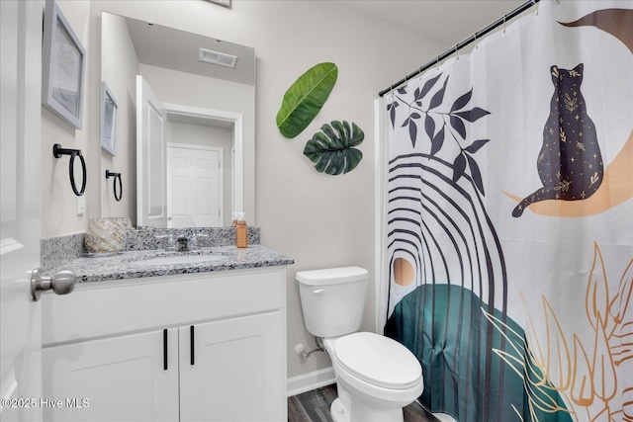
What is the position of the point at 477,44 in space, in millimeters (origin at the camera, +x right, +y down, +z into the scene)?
(727, -751, 1313)

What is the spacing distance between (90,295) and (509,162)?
5.22 ft

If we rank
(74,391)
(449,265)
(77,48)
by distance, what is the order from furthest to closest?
(449,265), (77,48), (74,391)

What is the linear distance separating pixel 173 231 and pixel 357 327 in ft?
3.89

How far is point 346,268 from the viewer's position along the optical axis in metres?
1.85

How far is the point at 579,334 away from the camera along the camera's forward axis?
3.27 ft

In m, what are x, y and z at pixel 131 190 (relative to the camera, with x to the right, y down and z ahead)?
(-0.94, -0.10, 1.46)

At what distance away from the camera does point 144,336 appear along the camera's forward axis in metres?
0.97

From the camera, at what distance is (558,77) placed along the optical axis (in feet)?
3.37

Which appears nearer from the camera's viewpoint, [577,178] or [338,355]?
[577,178]

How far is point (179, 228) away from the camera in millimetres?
1537

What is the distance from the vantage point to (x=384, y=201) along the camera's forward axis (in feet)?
6.63

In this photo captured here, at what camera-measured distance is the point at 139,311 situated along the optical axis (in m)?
0.96

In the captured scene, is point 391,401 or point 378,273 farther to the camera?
point 378,273

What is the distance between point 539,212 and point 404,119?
3.08ft

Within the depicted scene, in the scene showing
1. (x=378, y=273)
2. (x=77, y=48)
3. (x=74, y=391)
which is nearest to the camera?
(x=74, y=391)

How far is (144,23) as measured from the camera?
1.44 meters

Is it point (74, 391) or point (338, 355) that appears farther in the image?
point (338, 355)

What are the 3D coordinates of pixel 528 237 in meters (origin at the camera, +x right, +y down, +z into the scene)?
(0.81, 0.10, 1.11)

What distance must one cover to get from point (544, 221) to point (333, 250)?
1137 millimetres

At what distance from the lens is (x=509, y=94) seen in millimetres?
1178

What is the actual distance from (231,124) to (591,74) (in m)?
1.54

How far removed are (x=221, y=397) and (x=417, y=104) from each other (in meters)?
1.71
